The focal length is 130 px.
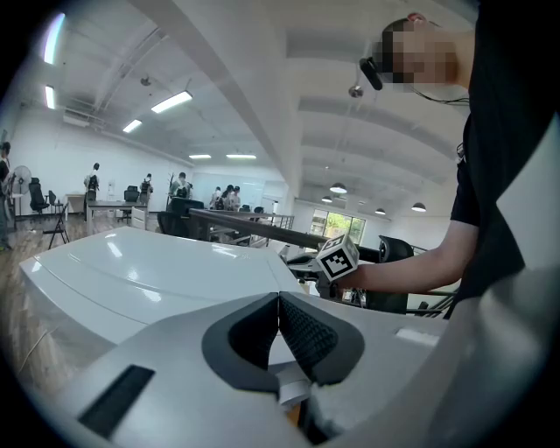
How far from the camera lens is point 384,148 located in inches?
114.83

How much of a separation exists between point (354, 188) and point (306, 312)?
20.518ft

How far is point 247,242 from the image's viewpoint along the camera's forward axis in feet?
7.715

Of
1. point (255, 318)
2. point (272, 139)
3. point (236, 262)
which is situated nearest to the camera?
point (255, 318)

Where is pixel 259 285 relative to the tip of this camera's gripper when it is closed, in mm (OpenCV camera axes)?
(-38, 41, 81)

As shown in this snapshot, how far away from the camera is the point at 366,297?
0.491 m

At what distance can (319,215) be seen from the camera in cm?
541.9

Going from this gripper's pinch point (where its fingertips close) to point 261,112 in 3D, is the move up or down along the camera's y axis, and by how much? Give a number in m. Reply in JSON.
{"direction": "up", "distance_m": 1.434}

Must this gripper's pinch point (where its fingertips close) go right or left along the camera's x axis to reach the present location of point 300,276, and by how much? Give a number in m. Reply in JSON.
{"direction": "right", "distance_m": 0.049}

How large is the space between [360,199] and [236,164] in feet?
17.928

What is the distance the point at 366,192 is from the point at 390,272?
6.071 m

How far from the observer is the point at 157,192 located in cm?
417.7

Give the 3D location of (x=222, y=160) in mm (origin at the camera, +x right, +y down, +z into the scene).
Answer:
(-2377, -2701, 5012)

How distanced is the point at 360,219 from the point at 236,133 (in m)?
5.769

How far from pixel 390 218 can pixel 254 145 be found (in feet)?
21.163

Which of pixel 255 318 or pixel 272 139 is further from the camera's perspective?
pixel 272 139

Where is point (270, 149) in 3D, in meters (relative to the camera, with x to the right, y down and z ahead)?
(-0.148, -1.340, 2.159)

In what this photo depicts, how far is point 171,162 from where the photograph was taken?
4.482 metres

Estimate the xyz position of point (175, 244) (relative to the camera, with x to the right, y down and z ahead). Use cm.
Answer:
(-24.3, 4.7, 26.2)

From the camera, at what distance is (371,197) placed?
5013 mm

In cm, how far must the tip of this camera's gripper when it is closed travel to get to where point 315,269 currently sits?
21.8

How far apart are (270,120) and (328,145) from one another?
284.9 centimetres

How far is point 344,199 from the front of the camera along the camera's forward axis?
17.488 feet

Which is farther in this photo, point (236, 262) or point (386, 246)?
point (386, 246)

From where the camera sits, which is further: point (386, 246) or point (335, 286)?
point (386, 246)

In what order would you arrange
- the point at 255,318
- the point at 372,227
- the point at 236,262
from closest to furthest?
the point at 255,318, the point at 236,262, the point at 372,227

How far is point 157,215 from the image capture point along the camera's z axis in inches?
36.37
